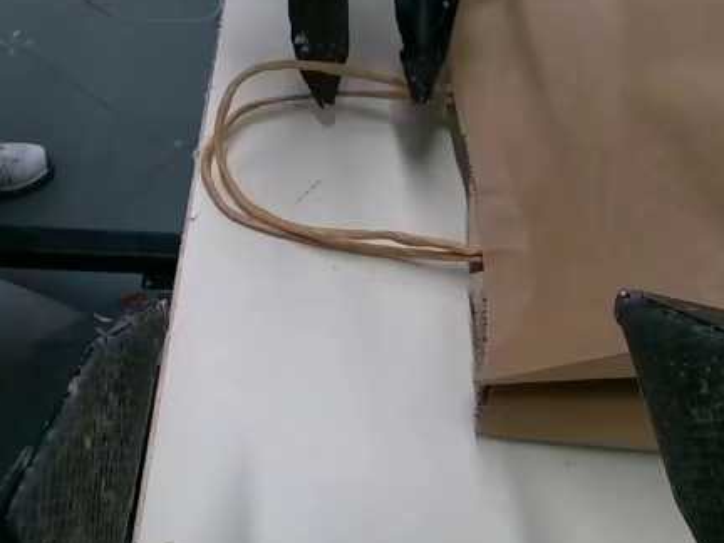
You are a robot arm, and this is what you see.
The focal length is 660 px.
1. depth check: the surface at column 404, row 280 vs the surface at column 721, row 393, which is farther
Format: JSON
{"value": "surface at column 404, row 280"}
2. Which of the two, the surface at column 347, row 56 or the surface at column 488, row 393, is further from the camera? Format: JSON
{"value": "surface at column 347, row 56"}
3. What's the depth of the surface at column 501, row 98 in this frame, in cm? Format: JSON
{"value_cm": 25.8}
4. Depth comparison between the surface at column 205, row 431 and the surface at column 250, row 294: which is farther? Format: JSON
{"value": "surface at column 250, row 294"}
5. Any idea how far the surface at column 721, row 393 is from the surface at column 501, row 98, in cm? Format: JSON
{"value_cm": 19.6}
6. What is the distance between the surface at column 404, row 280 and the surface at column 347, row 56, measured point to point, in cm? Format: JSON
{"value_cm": 10.7}
